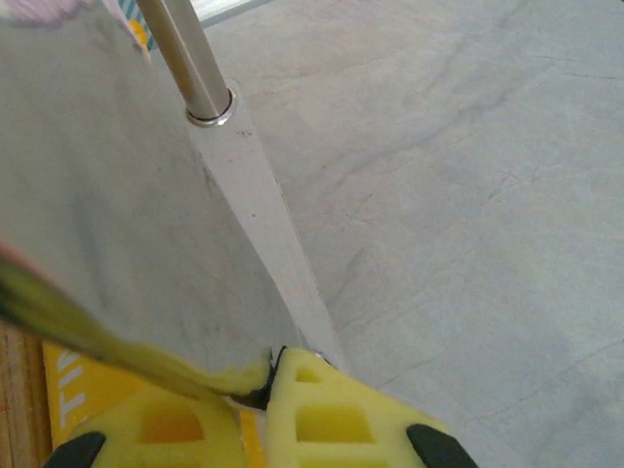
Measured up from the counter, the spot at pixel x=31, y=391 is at 8.7 centimeters.
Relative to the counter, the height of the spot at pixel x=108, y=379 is 10.2 centimeters.
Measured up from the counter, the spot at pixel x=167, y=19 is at 13.5 centimeters.
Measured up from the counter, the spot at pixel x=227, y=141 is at 6.5 centimeters.
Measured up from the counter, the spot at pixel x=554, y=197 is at 0.0 centimeters.
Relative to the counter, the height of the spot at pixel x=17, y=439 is 9.0 centimeters.
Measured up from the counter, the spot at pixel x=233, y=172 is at 6.5 centimeters.
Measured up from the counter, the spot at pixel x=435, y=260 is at 0.0 centimeters.
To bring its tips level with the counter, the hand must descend 15.9 centimeters.
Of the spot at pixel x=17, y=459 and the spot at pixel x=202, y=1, the spot at pixel x=202, y=1 is lower.
